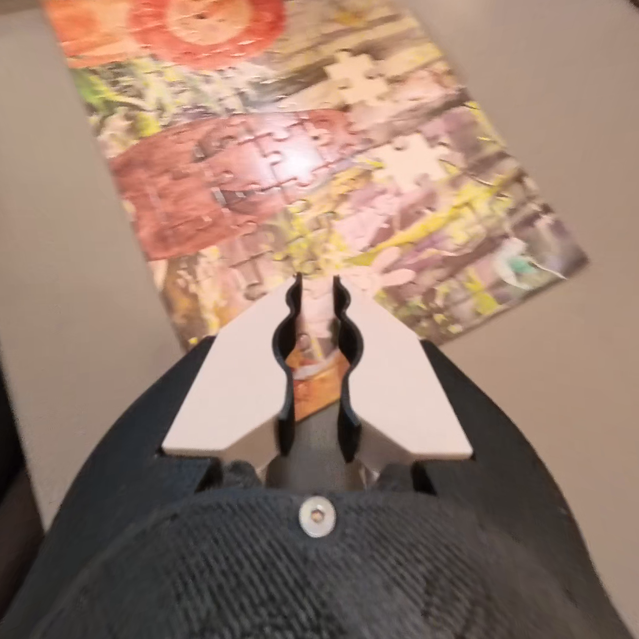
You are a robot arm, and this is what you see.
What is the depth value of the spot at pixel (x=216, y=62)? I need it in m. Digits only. 0.182
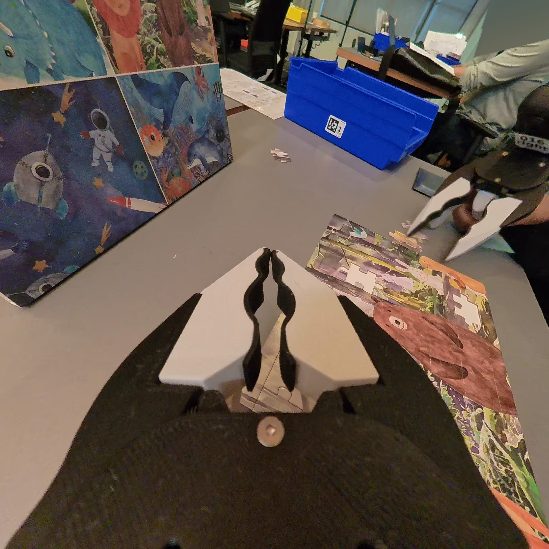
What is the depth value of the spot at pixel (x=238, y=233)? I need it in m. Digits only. 0.257
